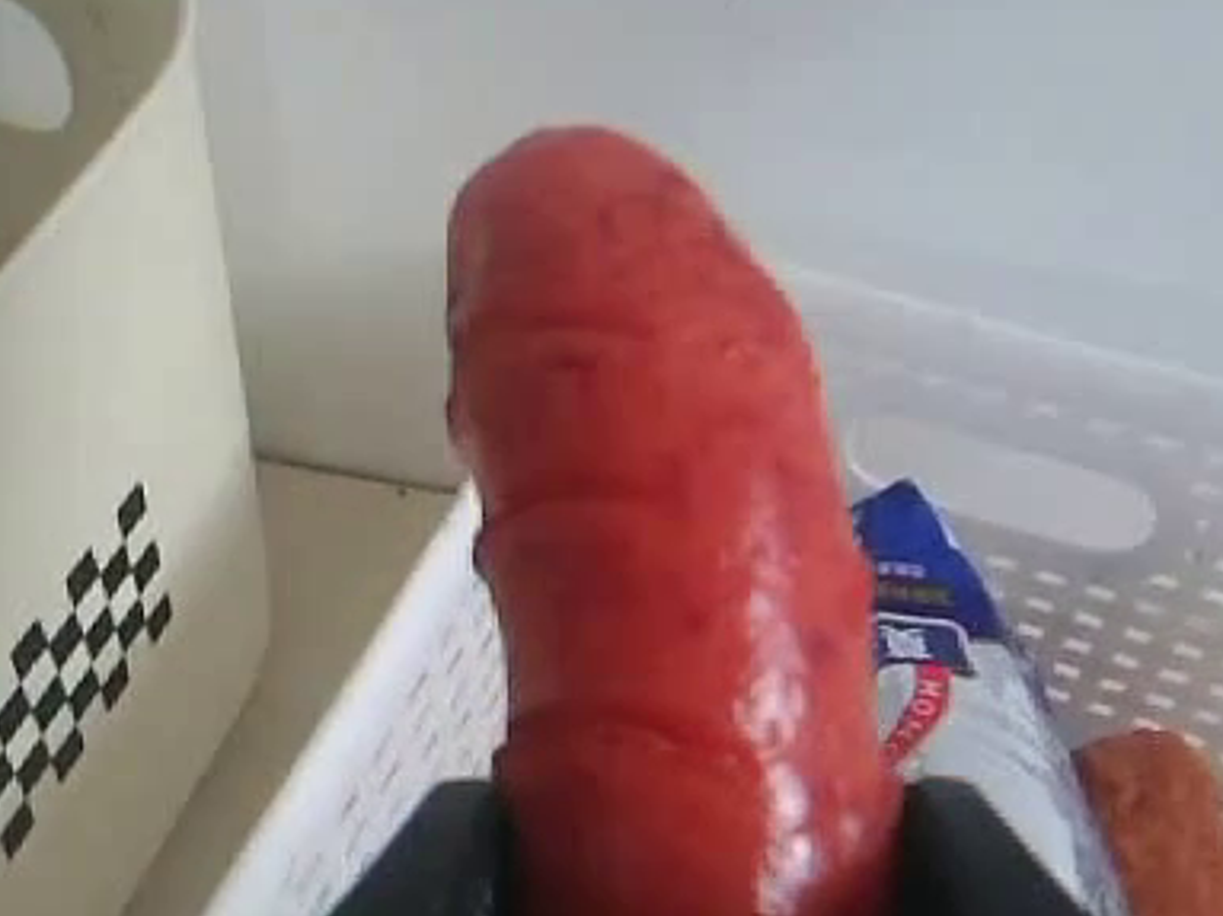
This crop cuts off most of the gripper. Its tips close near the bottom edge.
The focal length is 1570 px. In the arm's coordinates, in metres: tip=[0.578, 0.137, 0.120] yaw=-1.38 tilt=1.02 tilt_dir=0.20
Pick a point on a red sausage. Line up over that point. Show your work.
Red sausage: at (640, 489)
Where the gripper would land: (713, 901)
Gap right in the image: about -0.006 m
Gap up in the image: about 0.012 m
Image right, in the arm's axes = (cos(yaw), sin(yaw)) = (cos(-1.38), sin(-1.38)) = (0.190, -0.982)
Image up, in the arm's axes = (-sin(yaw), cos(yaw)) = (0.982, 0.190)
Move = gap right * image right + gap up * image up = -0.006 * (0.190, -0.982) + 0.012 * (0.982, 0.190) = (0.011, 0.008) m
Goal = tip + move = (0.578, 0.137) + (0.011, 0.008) = (0.589, 0.145) m
Distance to move = sqrt(0.011^2 + 0.008^2) = 0.014 m
Lined up before moving (within 0.02 m)? 0.014 < 0.02, so yes
